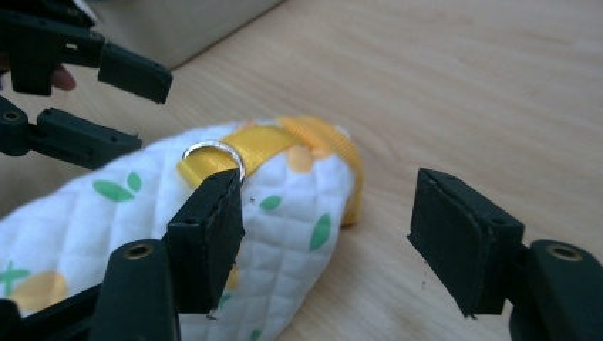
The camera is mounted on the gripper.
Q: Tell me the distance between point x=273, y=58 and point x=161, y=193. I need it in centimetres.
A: About 20.8 cm.
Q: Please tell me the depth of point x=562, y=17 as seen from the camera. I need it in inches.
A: About 9.4 in.
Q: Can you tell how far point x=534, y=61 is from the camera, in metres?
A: About 0.217 m.
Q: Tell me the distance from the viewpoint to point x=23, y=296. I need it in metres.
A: About 0.083 m.
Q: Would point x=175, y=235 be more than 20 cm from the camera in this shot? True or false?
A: False.
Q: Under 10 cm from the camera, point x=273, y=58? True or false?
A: False.
